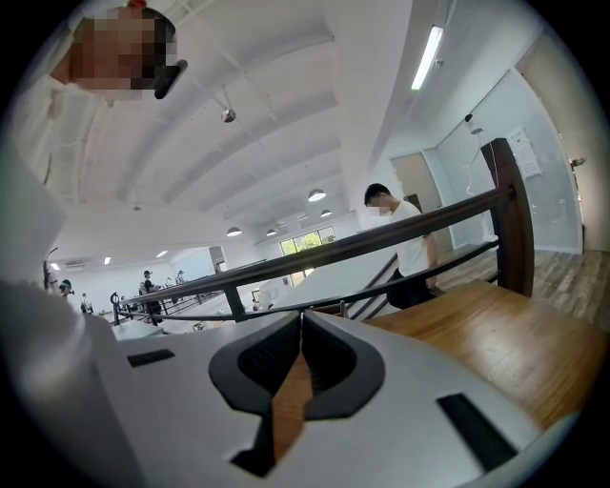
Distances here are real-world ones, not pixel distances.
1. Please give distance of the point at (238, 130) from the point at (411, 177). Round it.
13ft
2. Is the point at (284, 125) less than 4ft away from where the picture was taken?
No
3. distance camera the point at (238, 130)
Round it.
8ft
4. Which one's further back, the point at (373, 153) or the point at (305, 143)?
The point at (305, 143)
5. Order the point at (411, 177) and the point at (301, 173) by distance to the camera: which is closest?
The point at (411, 177)
